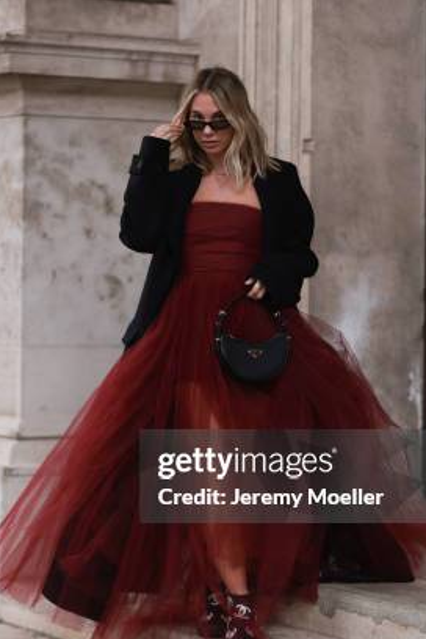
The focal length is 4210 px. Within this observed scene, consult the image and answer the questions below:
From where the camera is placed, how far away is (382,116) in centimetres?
1658

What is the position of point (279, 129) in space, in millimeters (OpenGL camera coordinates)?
(259, 740, -16359)

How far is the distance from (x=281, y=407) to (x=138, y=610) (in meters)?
0.82

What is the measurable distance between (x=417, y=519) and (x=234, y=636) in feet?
4.73

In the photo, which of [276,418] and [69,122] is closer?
[276,418]

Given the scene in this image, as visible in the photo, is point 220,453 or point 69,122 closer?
point 220,453

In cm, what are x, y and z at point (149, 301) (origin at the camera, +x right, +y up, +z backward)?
(-22, 6, -1433)

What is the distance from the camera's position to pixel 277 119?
1637 centimetres

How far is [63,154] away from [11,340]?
2.57ft

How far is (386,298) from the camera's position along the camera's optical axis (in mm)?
16625

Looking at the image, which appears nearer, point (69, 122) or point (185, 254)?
point (185, 254)

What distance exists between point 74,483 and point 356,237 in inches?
107

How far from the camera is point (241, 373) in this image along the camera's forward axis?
44.6 ft

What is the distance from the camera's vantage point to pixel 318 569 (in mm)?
14251

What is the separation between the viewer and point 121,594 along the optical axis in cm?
1385

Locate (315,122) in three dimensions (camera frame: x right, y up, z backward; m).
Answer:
(0.40, 0.76, -16.27)

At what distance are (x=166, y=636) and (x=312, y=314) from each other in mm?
2767

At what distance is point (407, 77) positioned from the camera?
16718 mm

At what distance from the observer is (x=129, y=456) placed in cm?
1402

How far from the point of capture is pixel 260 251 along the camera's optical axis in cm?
1420

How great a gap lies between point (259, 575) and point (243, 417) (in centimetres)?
52
